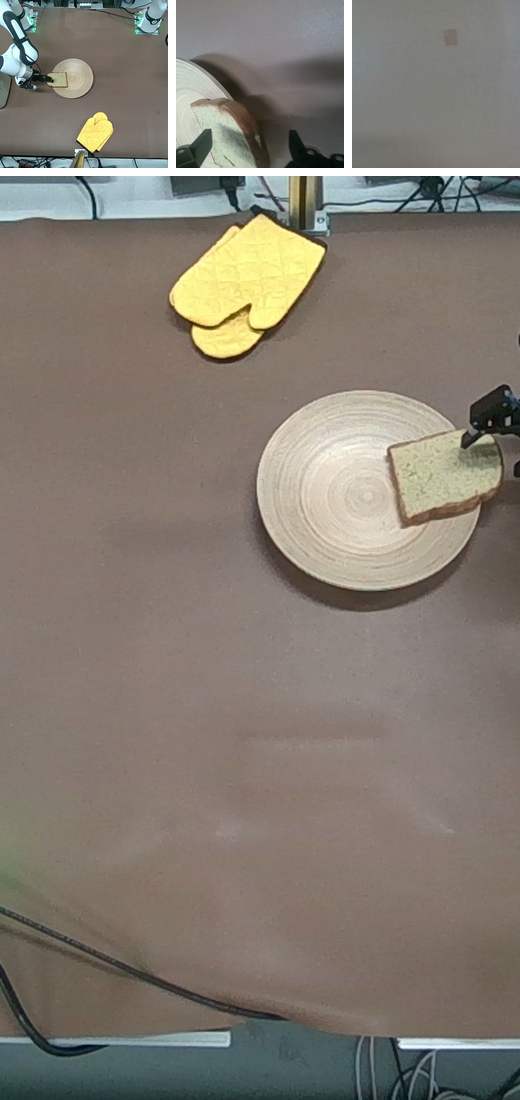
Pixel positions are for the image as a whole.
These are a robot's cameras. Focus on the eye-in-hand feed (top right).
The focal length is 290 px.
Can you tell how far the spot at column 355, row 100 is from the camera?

Approx. 57.6 cm

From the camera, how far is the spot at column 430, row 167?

Approx. 55.6 cm

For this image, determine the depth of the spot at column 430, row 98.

Approx. 55.7 cm

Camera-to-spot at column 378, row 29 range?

Approx. 57.2 cm

